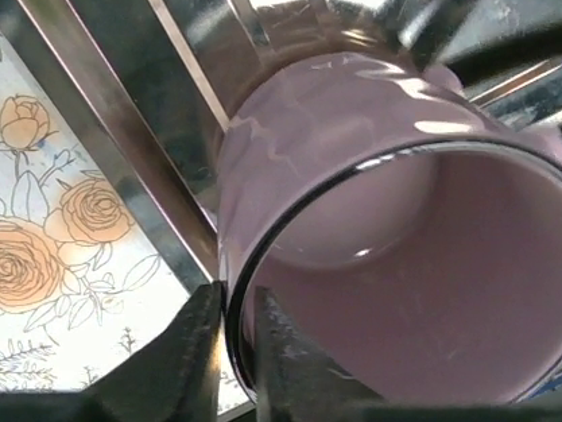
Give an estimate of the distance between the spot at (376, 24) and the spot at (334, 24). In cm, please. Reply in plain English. It's about 1.4 cm.
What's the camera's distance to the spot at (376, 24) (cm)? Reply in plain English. Maybe 19.0 cm.
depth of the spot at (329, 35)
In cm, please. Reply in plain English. Approximately 18.9 cm.
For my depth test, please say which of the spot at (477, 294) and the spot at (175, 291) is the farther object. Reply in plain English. The spot at (175, 291) is deeper.
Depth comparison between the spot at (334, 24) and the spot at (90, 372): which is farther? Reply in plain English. That would be the spot at (90, 372).
